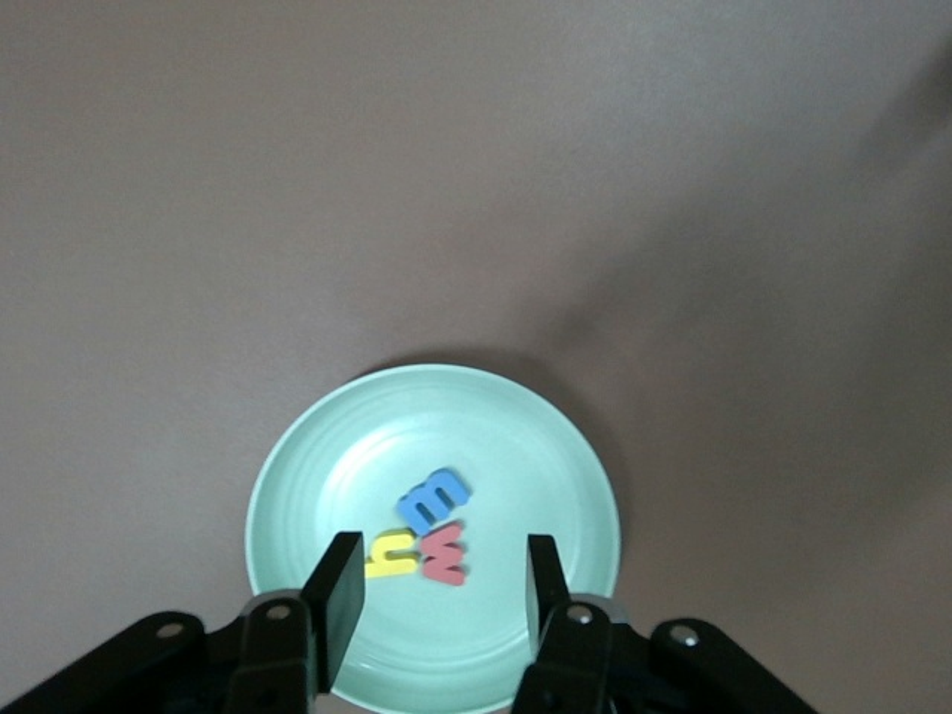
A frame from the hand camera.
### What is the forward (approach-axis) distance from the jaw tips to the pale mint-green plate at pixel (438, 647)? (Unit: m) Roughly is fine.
0.16 m.

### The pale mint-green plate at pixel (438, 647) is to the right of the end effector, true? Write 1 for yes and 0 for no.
0

